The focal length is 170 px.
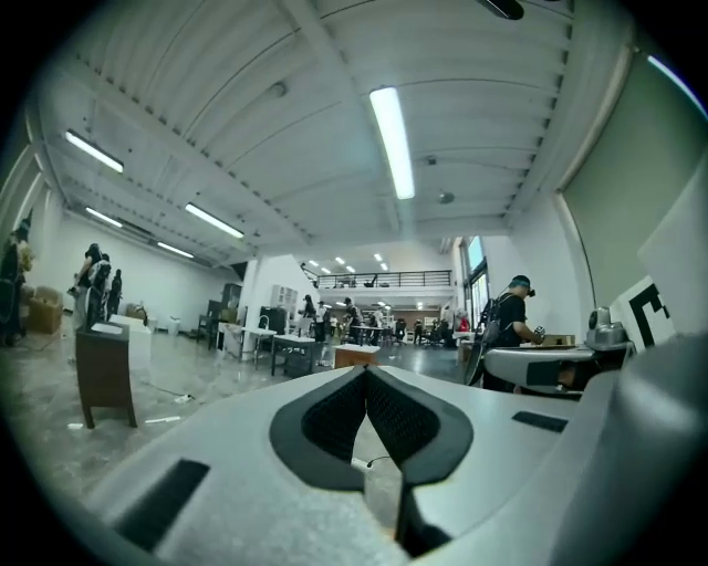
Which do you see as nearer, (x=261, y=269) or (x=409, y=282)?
(x=261, y=269)

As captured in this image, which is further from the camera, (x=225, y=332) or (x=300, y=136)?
(x=225, y=332)

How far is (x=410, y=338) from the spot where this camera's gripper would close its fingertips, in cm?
562.6

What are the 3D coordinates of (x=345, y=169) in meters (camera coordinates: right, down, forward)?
(-0.174, -1.335, 1.741)

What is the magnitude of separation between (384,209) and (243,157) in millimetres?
2025

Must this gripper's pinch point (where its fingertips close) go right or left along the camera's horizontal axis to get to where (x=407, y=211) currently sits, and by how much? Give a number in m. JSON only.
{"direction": "right", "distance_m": 0.712}

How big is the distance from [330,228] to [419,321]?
13.022 ft

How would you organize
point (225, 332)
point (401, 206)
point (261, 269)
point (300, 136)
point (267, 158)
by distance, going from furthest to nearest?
point (261, 269) → point (225, 332) → point (401, 206) → point (267, 158) → point (300, 136)

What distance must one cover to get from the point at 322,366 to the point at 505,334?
2.753 metres

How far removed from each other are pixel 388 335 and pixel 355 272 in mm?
2303

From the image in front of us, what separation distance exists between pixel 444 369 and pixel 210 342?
560.1 cm

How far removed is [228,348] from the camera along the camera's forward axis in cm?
306.4

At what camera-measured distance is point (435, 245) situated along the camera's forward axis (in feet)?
16.417

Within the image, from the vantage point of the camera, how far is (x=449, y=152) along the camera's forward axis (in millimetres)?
1336

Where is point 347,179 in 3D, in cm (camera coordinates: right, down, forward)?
(-15.9, -130.1, 190.1)

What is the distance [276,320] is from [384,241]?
2954 millimetres

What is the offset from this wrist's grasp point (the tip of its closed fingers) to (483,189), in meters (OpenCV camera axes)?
(1.598, -1.275, 1.610)

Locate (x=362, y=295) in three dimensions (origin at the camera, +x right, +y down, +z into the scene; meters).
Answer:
(0.058, 0.415, 5.432)

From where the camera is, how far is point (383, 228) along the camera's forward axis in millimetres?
2836

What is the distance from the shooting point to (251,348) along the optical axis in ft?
10.990

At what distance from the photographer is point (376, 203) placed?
2.325m

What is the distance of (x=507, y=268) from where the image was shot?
7.694 feet

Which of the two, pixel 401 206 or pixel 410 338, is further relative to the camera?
pixel 410 338

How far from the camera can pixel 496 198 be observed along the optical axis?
71.21 inches

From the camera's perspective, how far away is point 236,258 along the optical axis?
13.637ft

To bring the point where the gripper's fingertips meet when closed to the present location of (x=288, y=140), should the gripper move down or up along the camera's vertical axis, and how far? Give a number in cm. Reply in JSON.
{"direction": "up", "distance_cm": 152.1}

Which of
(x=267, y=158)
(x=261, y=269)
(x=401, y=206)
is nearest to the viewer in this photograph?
(x=267, y=158)
